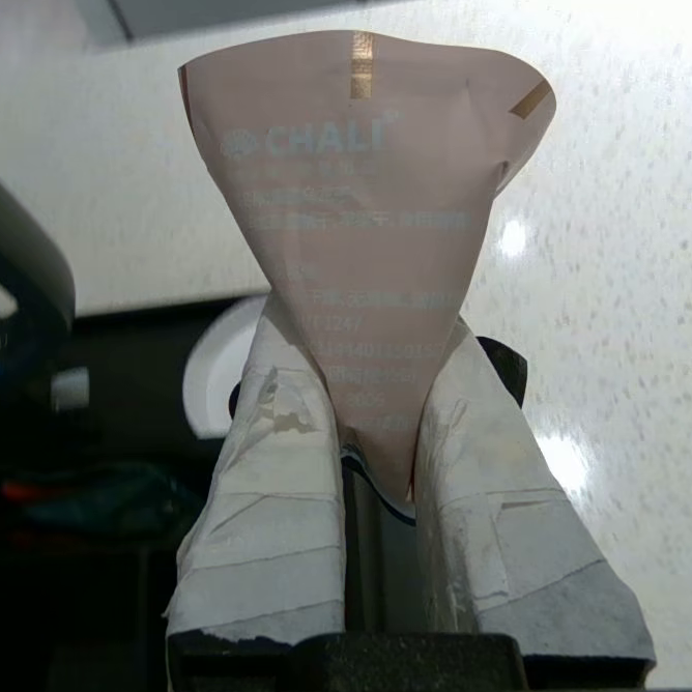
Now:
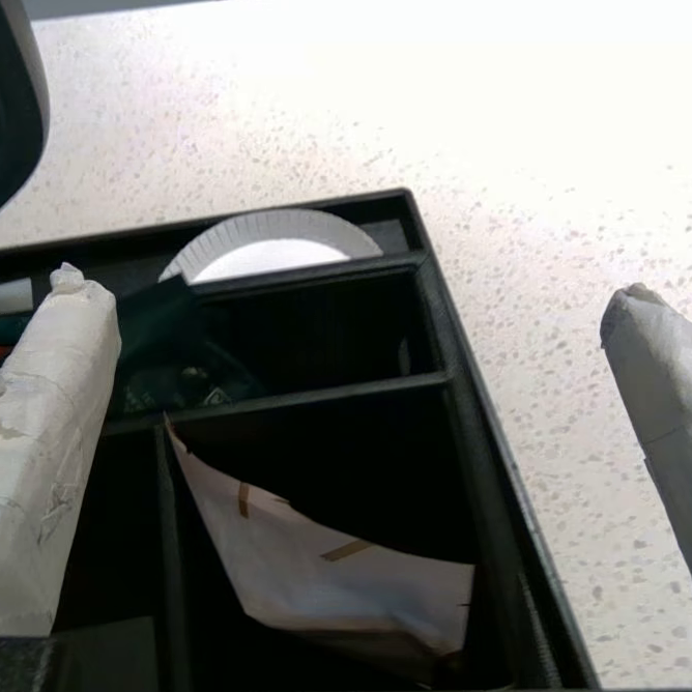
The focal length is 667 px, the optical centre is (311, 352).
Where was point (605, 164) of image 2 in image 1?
[613, 242]
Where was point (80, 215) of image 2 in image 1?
[144, 272]
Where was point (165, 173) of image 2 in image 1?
[214, 232]
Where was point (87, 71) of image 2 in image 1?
[162, 112]
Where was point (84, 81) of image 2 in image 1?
[159, 123]
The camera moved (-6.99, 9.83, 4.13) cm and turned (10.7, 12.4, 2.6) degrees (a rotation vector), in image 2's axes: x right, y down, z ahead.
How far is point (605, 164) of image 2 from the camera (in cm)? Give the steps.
Same point in image 1: (613, 242)
Lens distortion: small
Without the rotation = (613, 242) rotated by (-10.7, -12.4, -2.6) degrees = (447, 362)
Parallax in y = 362 − 164 = 198 px
Pixels from centre = 362 − 352 = 10 px
Depth = (focal length × move down − pixels from centre × move ahead) / parallax = (667 × 9.83 − 10 × 4.13) / 198 = (6556.61 − 41.3) / 198 = 6515.31 / 198 = 32.9 cm
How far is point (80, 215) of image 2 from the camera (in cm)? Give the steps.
Same point in image 1: (144, 272)
Lens distortion: small
Without the rotation = (144, 272) rotated by (-10.7, -12.4, -2.6) degrees = (-21, 408)
Parallax in y = 408 − 215 = 193 px
Pixels from centre = 408 − 352 = 56 px
Depth = (focal length × move down − pixels from centre × move ahead) / parallax = (667 × 9.83 − 56 × 4.13) / 193 = (6556.61 − 231.28) / 193 = 6325.33 / 193 = 32.8 cm
